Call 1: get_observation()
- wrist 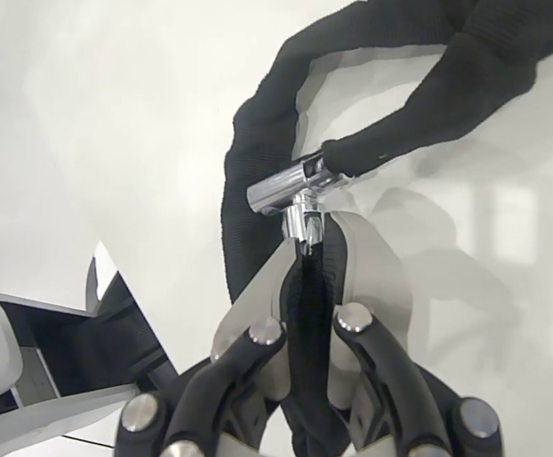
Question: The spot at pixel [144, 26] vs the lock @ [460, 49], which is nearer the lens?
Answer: Closer: the lock @ [460, 49]

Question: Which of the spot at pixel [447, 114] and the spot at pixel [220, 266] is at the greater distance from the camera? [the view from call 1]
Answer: The spot at pixel [220, 266], by depth.

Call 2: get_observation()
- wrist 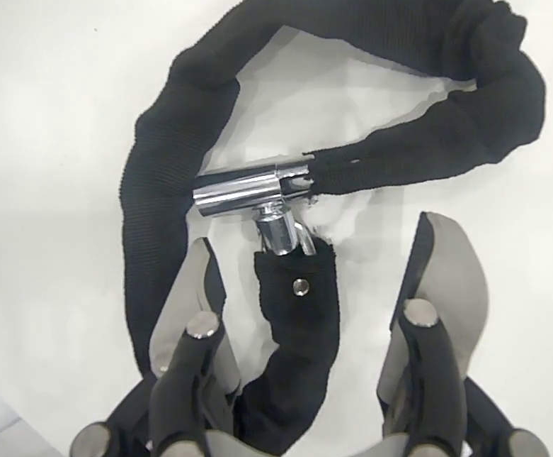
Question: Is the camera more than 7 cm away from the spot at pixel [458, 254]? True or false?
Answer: True.

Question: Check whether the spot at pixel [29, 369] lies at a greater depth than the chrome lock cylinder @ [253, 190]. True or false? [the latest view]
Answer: True.

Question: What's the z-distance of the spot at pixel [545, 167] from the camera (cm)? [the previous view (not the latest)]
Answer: The depth is 11.3 cm.

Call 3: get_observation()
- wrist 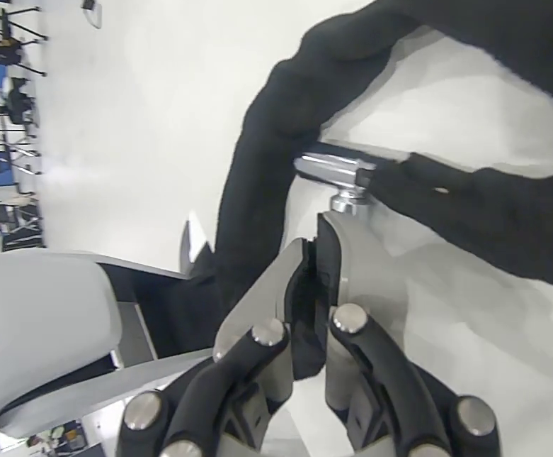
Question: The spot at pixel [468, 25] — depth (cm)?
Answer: The depth is 9.5 cm.

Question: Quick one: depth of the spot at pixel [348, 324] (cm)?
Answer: The spot at pixel [348, 324] sits about 8.2 cm away.

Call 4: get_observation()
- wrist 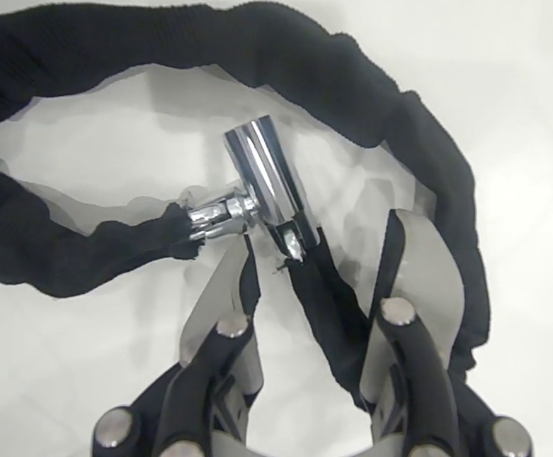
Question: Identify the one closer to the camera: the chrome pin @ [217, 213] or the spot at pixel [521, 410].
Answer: The chrome pin @ [217, 213] is nearer the lens.

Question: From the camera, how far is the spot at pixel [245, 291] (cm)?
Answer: Estimated at 10.4 cm.

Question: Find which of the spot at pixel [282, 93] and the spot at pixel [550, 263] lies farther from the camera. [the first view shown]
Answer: The spot at pixel [282, 93] is farther.

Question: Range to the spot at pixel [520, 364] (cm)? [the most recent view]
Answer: That's 15.8 cm.

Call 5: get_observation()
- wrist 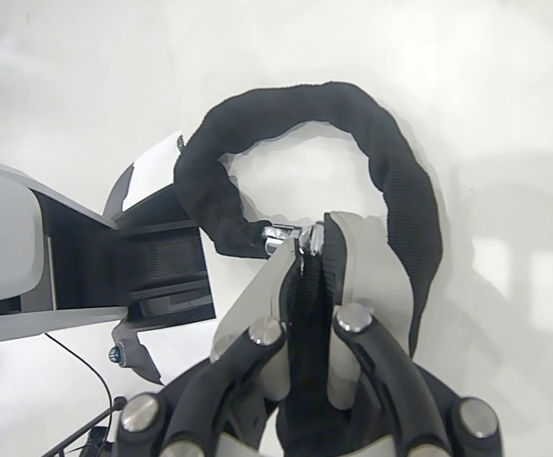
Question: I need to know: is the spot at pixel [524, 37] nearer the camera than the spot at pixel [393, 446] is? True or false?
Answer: False.

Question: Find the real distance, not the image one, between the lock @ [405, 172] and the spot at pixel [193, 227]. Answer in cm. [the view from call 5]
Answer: Roughly 68.8 cm in a straight line.

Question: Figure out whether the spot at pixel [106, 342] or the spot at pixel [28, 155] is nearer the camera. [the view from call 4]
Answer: The spot at pixel [28, 155] is in front.

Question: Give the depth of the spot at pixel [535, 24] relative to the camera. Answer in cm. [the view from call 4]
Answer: 10.9 cm or so.

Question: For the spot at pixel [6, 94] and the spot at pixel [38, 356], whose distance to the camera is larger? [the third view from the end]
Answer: The spot at pixel [6, 94] is more distant.

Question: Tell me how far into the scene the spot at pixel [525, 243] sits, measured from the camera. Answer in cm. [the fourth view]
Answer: Depth: 13.6 cm.

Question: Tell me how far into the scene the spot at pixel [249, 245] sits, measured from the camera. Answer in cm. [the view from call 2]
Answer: It's about 15.2 cm away.

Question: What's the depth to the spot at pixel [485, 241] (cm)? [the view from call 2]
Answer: It's 14.6 cm away.

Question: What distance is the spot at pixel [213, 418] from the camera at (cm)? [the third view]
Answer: Depth: 6.6 cm.

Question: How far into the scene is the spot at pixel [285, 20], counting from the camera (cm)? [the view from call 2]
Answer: That's 11.4 cm.

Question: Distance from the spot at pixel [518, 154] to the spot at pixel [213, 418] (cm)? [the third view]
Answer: roughly 11.1 cm

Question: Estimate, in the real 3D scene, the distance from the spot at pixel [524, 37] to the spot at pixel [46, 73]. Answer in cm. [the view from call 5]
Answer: ~278.4 cm

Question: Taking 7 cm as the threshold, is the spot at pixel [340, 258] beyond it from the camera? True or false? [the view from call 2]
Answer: True.

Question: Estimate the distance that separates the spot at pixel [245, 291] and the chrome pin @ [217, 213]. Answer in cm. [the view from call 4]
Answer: That's roughly 3.4 cm.

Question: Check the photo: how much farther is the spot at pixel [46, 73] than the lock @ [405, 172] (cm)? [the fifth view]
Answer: The spot at pixel [46, 73] sits 208.1 cm further back.

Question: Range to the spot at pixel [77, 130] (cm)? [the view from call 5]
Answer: About 196.8 cm.

